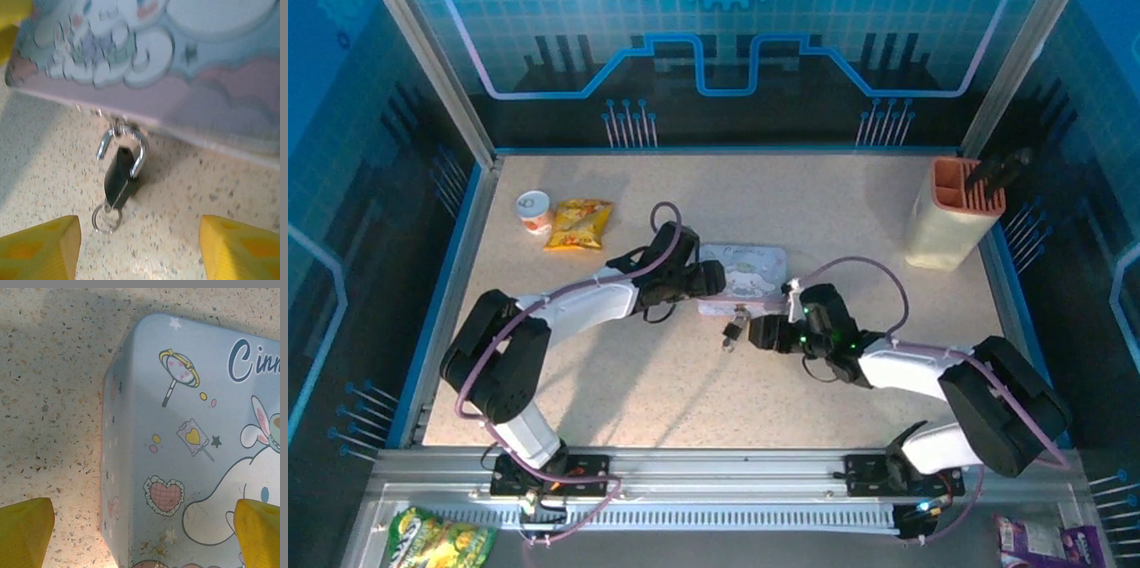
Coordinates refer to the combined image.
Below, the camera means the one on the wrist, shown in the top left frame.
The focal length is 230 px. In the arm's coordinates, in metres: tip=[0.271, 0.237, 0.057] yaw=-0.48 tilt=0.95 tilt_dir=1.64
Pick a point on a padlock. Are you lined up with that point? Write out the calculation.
Padlock: at (119, 175)
Where the gripper would land if lowered straight down: (190, 223)
Error right in the picture ≈ -0.035 m
Error up in the picture ≈ 0.029 m
Picture right, in the arm's axes = (cos(yaw), sin(yaw)) = (cos(-0.48), sin(-0.48)) = (0.887, -0.462)
Picture up, in the arm's axes = (-sin(yaw), cos(yaw)) = (0.462, 0.887)
Move = error right · picture right + error up · picture up = -0.035 · (0.887, -0.462) + 0.029 · (0.462, 0.887) = (-0.018, 0.042) m
New position = tip + move = (0.271, 0.237) + (-0.018, 0.042) = (0.253, 0.279) m
Length of the move = √((-0.018)² + 0.042²) = 0.046 m
Lined up (within 0.02 m)? 0.046 ≥ 0.02, so no
